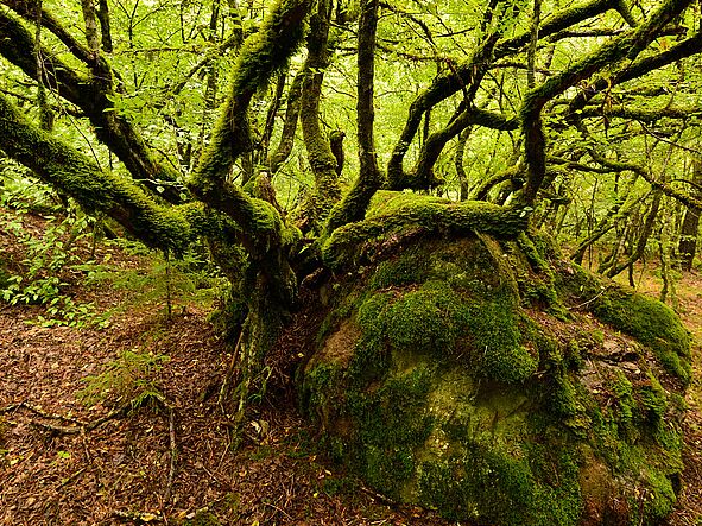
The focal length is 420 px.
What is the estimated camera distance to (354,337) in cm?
456

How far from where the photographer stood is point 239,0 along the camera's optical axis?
22.0 feet

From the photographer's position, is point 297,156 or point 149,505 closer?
point 149,505

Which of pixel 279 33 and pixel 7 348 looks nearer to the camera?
pixel 279 33

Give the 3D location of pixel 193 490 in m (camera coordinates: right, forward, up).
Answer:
(-1.50, 3.99, -2.17)

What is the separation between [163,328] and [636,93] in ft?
22.4

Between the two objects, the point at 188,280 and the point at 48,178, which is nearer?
the point at 48,178

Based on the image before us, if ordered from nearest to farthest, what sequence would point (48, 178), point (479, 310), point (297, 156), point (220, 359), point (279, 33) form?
point (279, 33), point (48, 178), point (479, 310), point (220, 359), point (297, 156)

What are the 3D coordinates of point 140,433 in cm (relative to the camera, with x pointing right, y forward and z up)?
(-223, 447, -182)

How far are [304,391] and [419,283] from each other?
5.85 ft

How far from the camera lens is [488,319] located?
4220mm

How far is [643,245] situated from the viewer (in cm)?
854

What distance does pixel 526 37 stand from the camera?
179 inches

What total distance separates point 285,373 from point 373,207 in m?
2.32

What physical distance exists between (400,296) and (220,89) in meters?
4.04

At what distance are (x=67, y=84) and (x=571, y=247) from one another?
13089mm

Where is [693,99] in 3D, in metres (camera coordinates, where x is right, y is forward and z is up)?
(3.86, 4.67, 1.85)

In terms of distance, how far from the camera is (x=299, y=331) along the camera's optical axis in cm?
530

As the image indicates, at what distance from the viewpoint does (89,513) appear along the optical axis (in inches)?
145

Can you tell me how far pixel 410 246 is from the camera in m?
4.93

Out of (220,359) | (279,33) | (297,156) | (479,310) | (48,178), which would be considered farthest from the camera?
(297,156)

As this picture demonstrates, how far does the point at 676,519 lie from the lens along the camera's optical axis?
13.0 feet

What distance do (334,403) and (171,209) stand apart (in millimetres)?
2529
